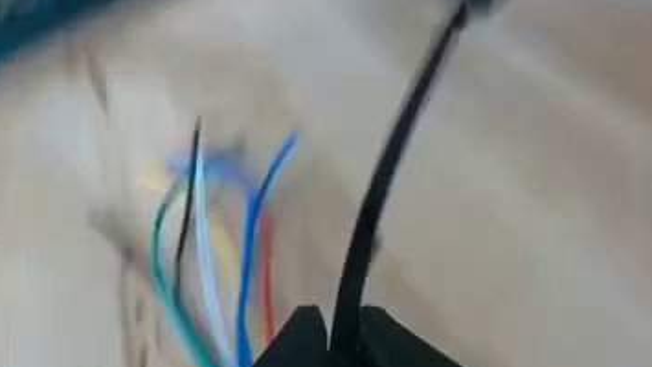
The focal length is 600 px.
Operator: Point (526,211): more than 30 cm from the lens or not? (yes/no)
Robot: no
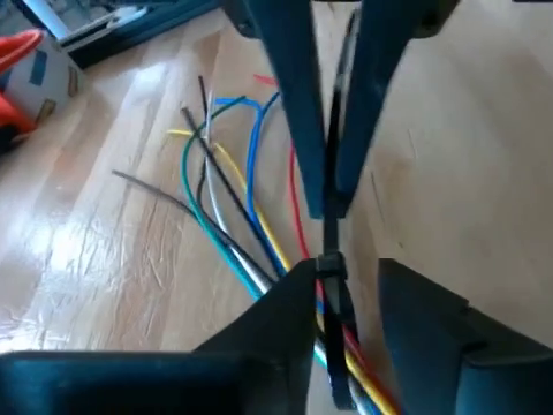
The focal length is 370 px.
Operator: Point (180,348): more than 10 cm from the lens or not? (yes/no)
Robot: yes
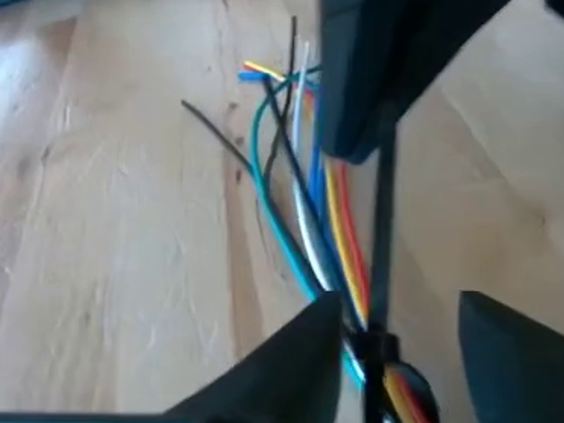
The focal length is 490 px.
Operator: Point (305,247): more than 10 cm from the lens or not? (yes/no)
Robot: yes
